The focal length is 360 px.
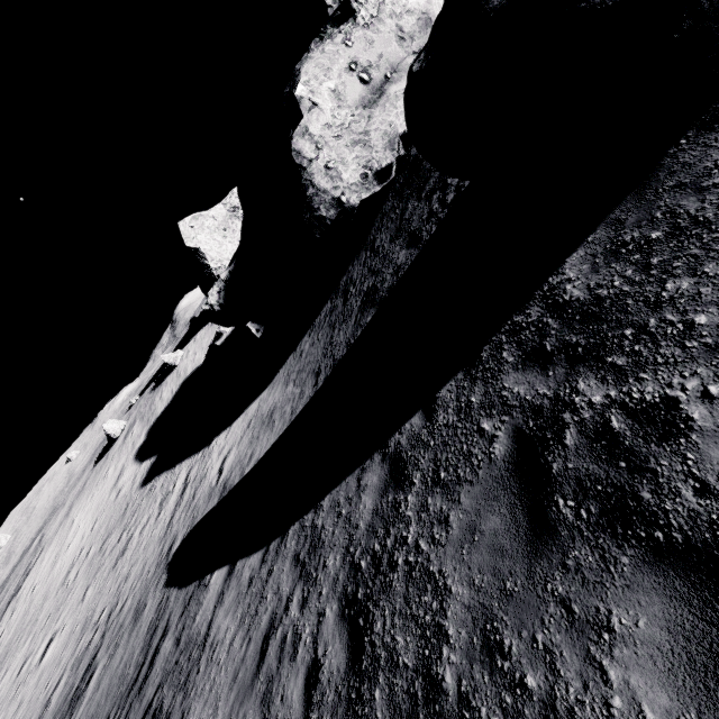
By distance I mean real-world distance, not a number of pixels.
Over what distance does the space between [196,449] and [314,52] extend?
21466 mm

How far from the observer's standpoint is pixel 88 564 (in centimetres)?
2328

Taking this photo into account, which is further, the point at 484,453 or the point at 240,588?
the point at 240,588

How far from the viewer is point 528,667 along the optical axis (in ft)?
8.68

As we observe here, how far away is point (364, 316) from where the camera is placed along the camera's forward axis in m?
11.4

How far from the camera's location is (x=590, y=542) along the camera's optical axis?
273 cm

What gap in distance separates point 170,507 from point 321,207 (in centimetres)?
1736

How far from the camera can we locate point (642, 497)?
2598 millimetres

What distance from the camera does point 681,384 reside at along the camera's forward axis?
2770 millimetres

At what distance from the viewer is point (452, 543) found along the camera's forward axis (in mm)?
3926

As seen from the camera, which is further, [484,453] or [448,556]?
[484,453]

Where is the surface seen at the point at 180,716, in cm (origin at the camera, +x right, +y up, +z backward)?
(-369, -734, -740)

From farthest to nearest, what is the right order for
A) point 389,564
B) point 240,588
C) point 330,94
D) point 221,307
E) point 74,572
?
point 74,572
point 221,307
point 330,94
point 240,588
point 389,564

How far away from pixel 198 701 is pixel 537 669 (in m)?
7.85

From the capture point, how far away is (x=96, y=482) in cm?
3212

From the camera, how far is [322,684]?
459cm

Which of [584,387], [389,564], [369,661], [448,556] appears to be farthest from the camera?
[389,564]

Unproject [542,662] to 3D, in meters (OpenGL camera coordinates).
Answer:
(1.31, -2.18, -2.59)

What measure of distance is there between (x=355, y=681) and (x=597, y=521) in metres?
3.39

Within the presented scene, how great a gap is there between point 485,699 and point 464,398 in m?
3.17

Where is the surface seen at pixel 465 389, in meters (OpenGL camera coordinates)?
(1.54, -0.43, -5.21)

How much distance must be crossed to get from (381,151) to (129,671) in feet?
65.5

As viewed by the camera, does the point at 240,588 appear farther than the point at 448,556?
Yes
